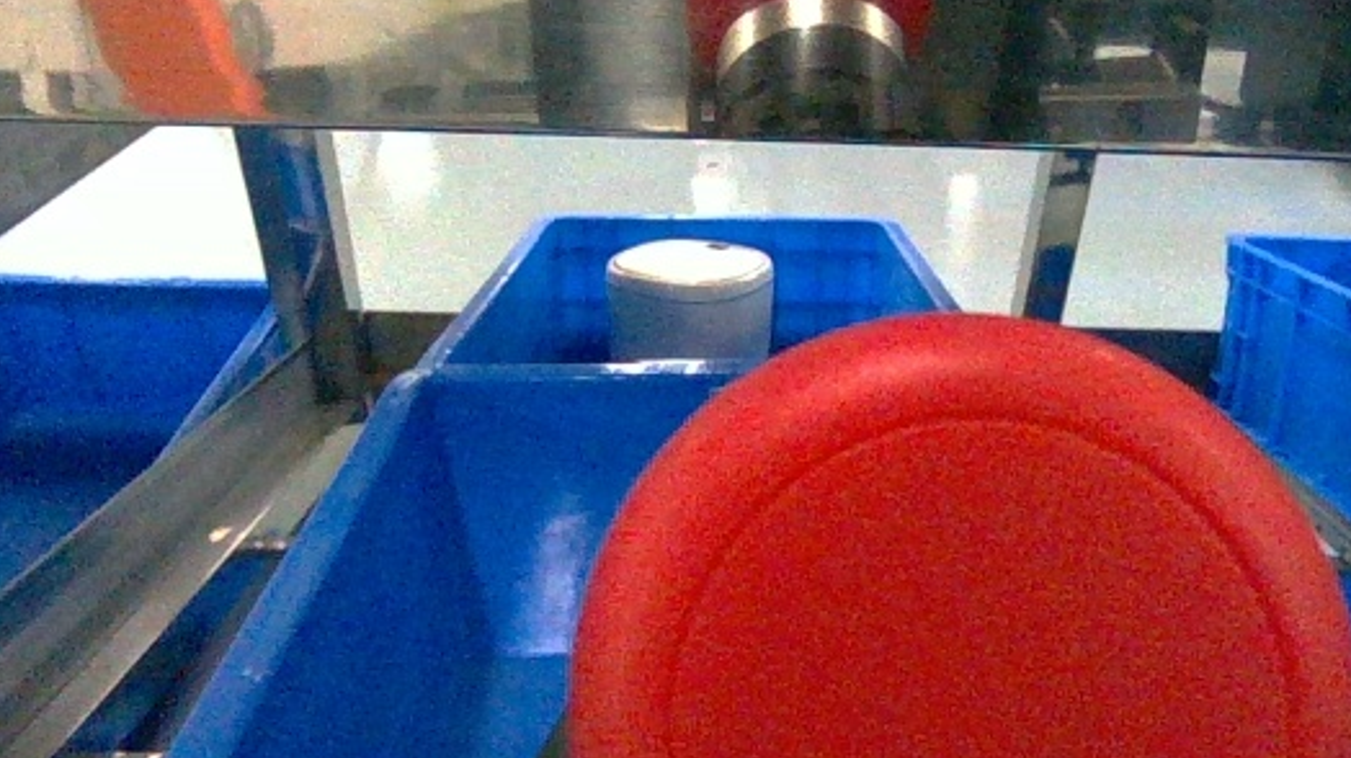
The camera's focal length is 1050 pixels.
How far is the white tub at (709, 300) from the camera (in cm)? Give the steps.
True span ≈ 13.4 cm
Opposite edges: (609, 300), (772, 300)
Span in the image = 772 - 609 = 163 px
Distance = focal length * true span / span in the image = 1050 * 13.4 / 163 = 86.3 cm
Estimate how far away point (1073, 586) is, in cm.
6.1
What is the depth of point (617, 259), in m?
0.87
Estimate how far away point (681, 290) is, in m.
0.83
